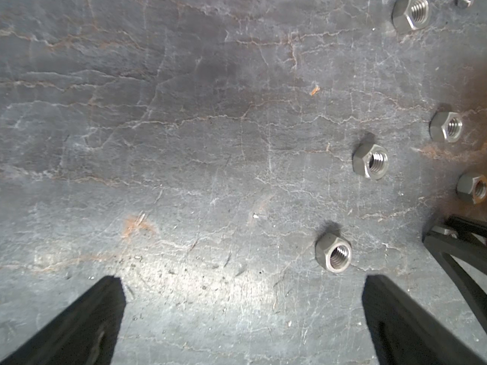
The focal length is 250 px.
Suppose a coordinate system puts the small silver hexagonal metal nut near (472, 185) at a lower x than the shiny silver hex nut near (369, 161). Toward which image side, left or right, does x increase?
left
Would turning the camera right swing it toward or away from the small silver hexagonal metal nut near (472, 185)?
toward
